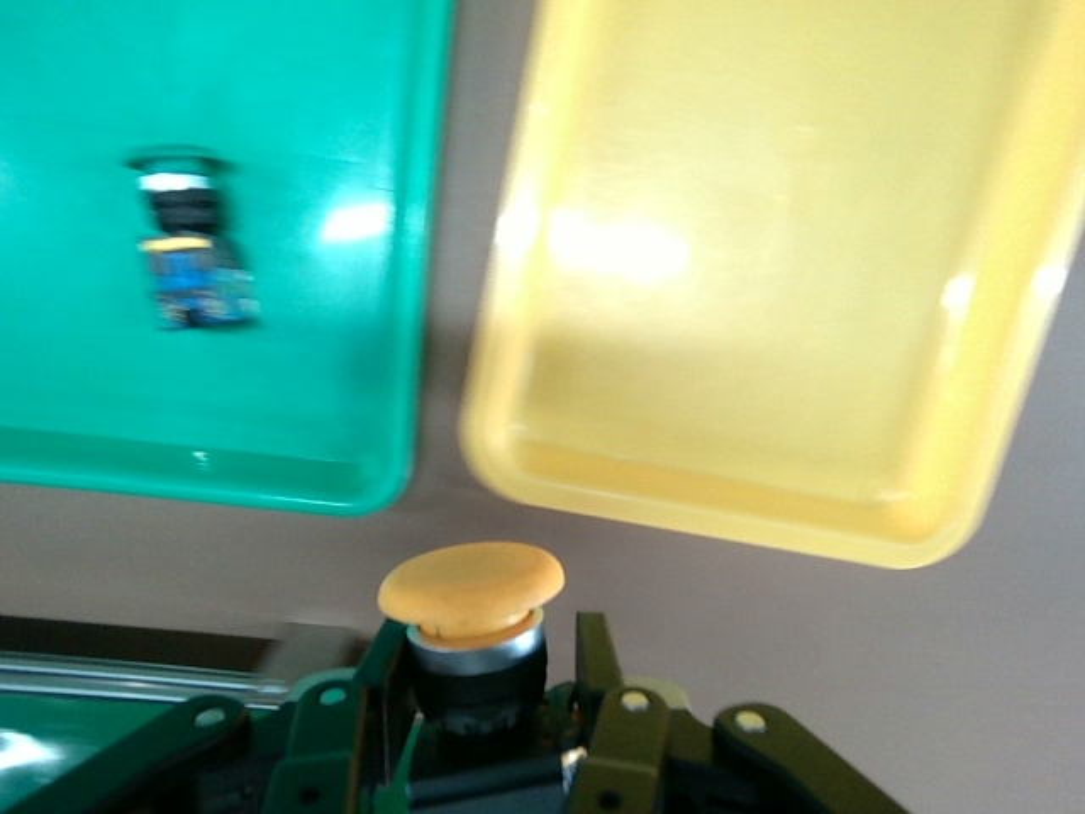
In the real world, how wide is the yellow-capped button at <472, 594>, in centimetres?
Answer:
3.8 centimetres or so.
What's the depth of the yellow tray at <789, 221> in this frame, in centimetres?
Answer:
Close to 32.6 centimetres.
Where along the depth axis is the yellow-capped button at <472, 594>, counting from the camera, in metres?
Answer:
It's roughly 0.136 metres from the lens.
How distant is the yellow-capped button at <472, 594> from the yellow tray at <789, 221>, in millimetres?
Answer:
Somewhere around 268 millimetres.
